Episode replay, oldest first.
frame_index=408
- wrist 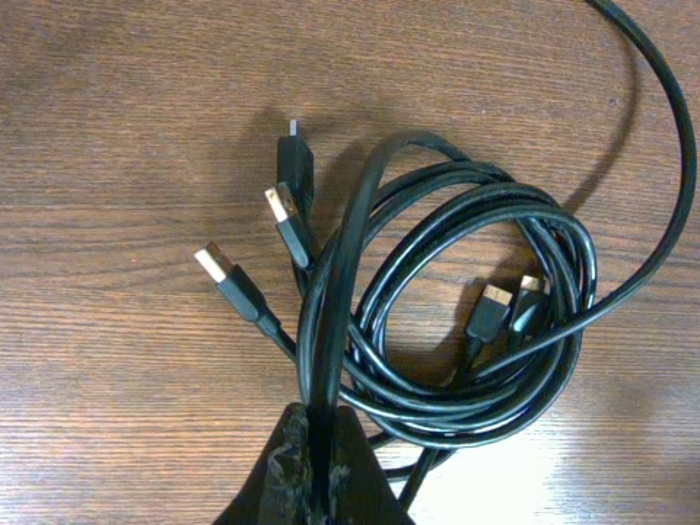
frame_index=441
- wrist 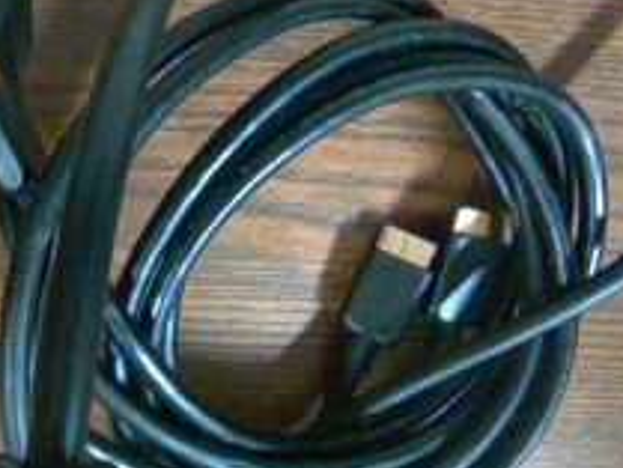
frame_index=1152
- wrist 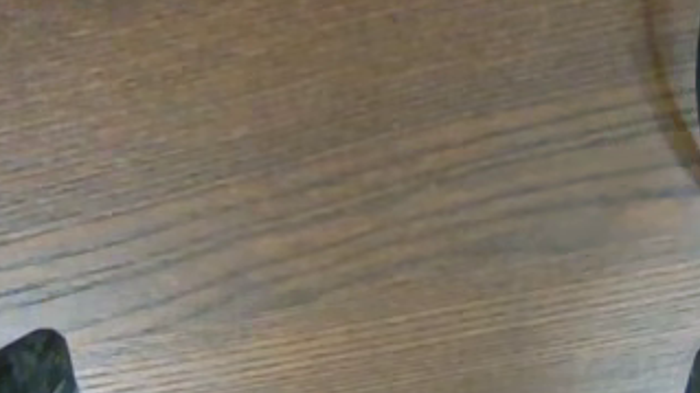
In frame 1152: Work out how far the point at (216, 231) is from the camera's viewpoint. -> Approximately 186 millimetres.
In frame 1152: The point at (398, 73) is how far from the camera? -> Around 173 millimetres.
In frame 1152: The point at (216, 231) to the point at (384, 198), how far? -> It comes to 44 millimetres.
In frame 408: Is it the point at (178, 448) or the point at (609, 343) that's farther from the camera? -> The point at (609, 343).
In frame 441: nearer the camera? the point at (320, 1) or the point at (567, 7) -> The point at (320, 1) is closer.
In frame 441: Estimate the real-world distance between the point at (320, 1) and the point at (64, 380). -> About 137 millimetres apart.
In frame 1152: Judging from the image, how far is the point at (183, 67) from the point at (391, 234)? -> I'd say 67 millimetres.
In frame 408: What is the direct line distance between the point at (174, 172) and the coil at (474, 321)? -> I get 150 millimetres.
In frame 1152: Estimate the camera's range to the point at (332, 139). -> 178 millimetres or so.
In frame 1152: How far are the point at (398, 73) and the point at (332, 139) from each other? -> My estimate is 23 millimetres.
